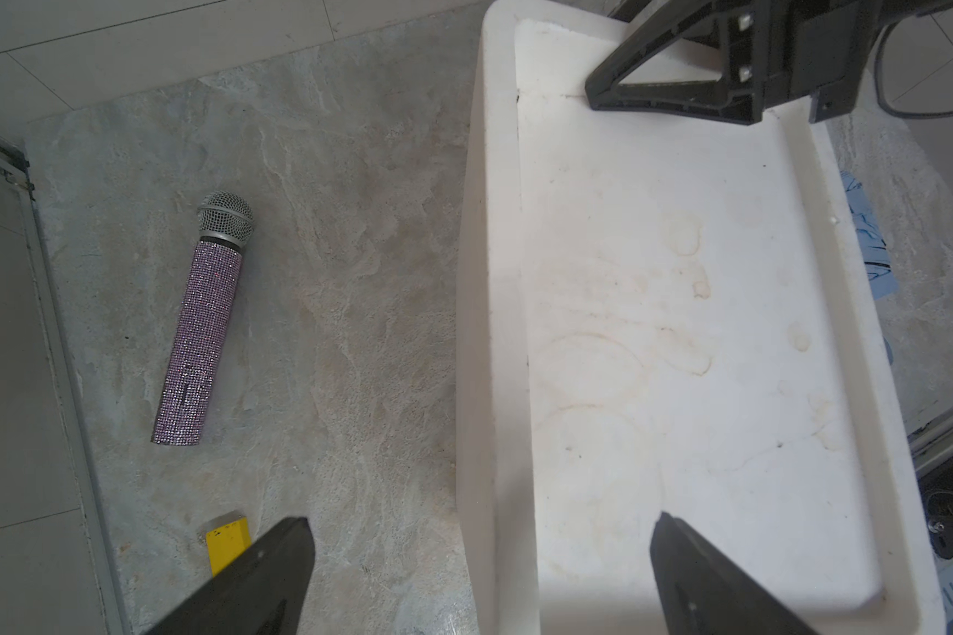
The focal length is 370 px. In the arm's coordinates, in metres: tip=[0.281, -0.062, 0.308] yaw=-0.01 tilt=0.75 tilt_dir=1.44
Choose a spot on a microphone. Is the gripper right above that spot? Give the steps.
Microphone: pixel (226, 215)
Going straight down, the gripper lands at: (450, 457)
Offset right in the image ≈ -0.227 m
Offset up in the image ≈ 0.217 m
Image right, in the arm's axes = (cos(yaw), sin(yaw)) = (cos(-0.01), sin(-0.01)) = (1.000, -0.010)
Image up, in the arm's axes = (-sin(yaw), cos(yaw)) = (0.010, 1.000)
Move = offset right * image right + offset up * image up = -0.227 * (1.000, -0.010) + 0.217 * (0.010, 1.000) = (-0.225, 0.219) m
New position = tip + move = (0.281, -0.062) + (-0.225, 0.219) = (0.056, 0.157) m
Length of the move = sqrt((-0.225)^2 + 0.219^2) = 0.314 m
Lined up (within 0.02 m)? 0.314 >= 0.02, so no
